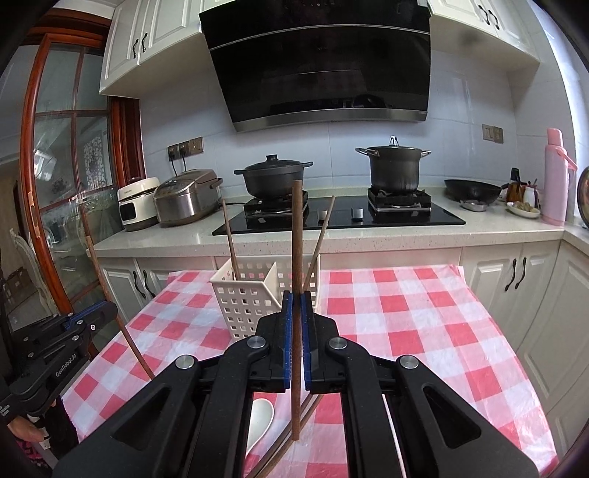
<question>Could you tell me how far apart pixel 335,410 and pixel 218,231 really are in centimeters? No need to be exact.</question>
<answer>60 cm.</answer>
<question>Could you tell me how far apart pixel 427,179 and pixel 414,256 really are in centimeters? No need to be exact.</question>
<answer>68 cm.</answer>
<question>Could you tell me how far apart pixel 398,243 and pixel 197,107 really are in centimeters? No need to be exact.</question>
<answer>122 cm.</answer>
<question>Depth estimate for pixel 335,410, please. Report lengths in centimeters. No need to be exact.</question>
<answer>23 cm.</answer>
<question>For this image, determine the depth of pixel 427,179. Report lengths in centimeters. No need to be exact.</question>
<answer>100 cm.</answer>
<question>Which of pixel 197,107 and pixel 414,256 is the camera farther from?</question>
<answer>Pixel 197,107.</answer>
